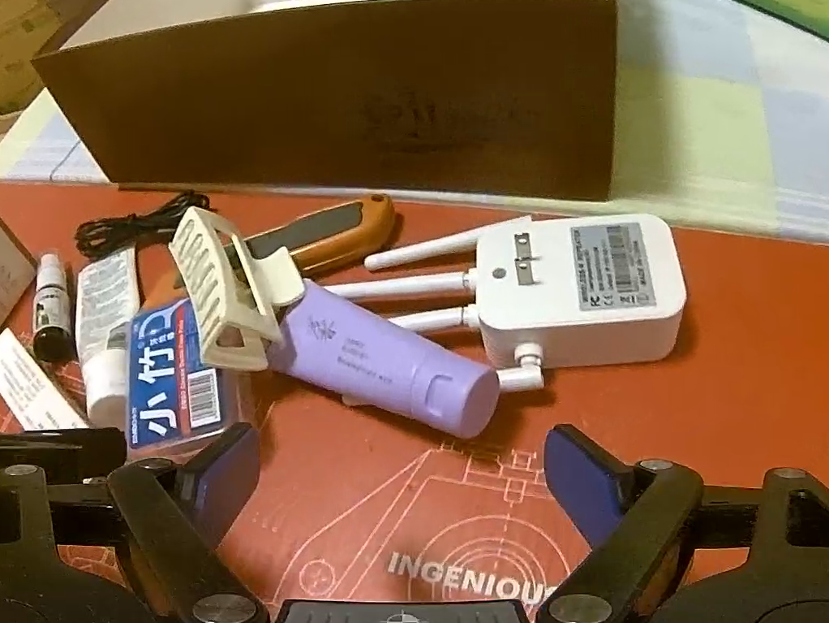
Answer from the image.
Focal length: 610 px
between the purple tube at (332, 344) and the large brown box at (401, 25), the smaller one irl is the purple tube.
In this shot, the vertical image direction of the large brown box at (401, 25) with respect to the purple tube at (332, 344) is up.
